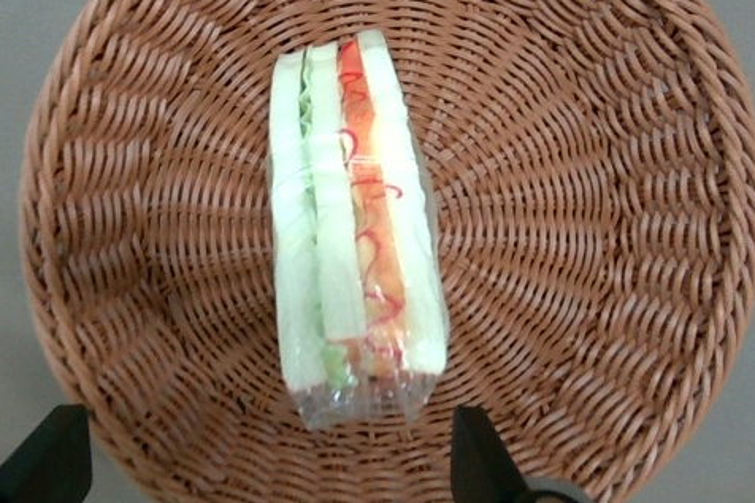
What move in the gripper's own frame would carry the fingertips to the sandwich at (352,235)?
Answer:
right 0.022 m, then up 0.042 m, then forward 0.034 m
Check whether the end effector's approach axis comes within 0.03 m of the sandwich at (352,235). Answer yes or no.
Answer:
no
